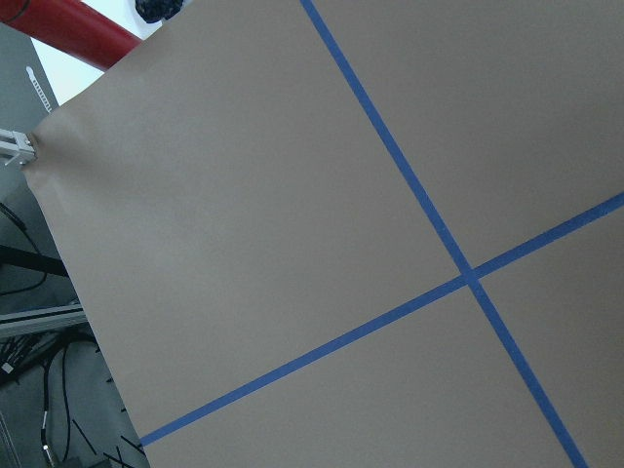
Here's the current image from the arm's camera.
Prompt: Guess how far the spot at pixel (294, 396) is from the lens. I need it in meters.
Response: 0.443 meters.

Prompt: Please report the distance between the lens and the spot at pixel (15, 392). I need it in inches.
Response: Roughly 59.2 inches.

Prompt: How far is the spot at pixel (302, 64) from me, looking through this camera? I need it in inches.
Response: Somewhere near 17.8 inches.

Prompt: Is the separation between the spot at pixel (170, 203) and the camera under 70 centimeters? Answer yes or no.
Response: yes

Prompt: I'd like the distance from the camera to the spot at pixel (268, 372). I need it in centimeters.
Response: Estimated at 45.2 centimeters.

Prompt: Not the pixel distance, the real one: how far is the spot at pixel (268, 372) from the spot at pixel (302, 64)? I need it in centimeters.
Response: I get 30.9 centimeters.

